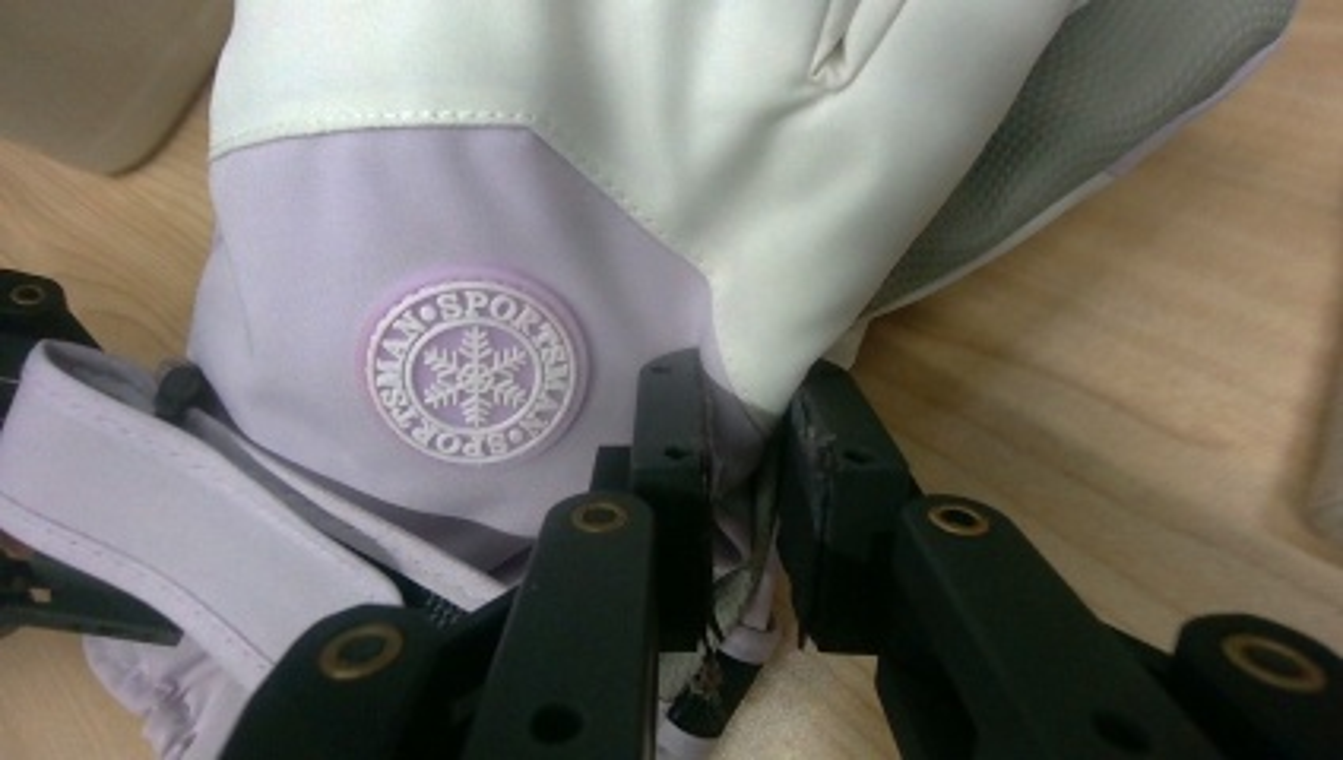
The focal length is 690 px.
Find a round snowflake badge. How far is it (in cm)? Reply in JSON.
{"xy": [473, 349], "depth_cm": 8.8}
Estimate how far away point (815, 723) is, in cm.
12.7
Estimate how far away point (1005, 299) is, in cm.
13.5
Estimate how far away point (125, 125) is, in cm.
22.9
